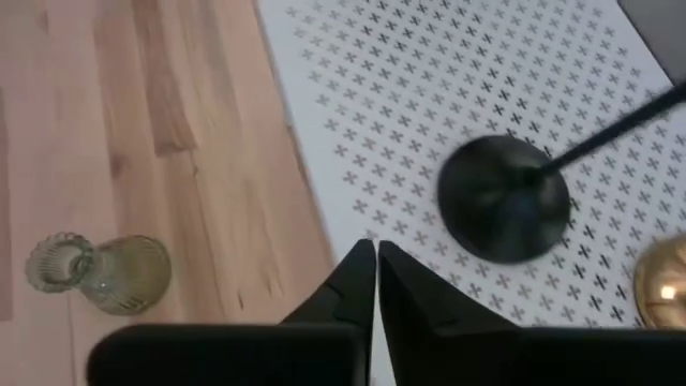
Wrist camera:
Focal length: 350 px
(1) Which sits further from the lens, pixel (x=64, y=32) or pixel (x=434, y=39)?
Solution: pixel (x=64, y=32)
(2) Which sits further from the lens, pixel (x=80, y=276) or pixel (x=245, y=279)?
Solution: pixel (x=245, y=279)
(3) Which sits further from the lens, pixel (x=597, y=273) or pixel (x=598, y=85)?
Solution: pixel (x=598, y=85)
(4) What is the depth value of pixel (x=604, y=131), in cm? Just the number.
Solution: 17.0
